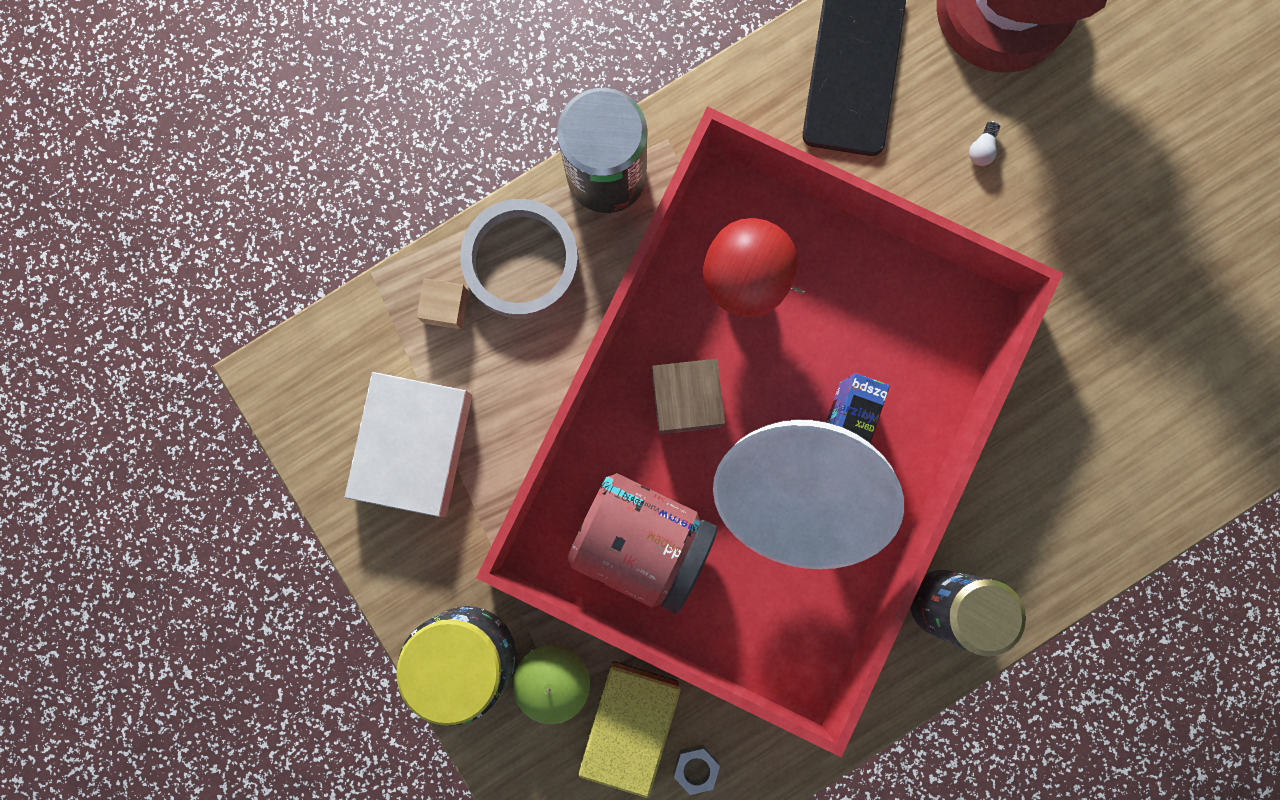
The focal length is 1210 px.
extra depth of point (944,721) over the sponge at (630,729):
93.1 cm.
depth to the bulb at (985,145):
98.0 cm.
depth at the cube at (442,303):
95.8 cm.
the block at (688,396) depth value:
93.0 cm.
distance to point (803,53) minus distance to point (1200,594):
-86.3 cm.
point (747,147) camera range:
95.3 cm.
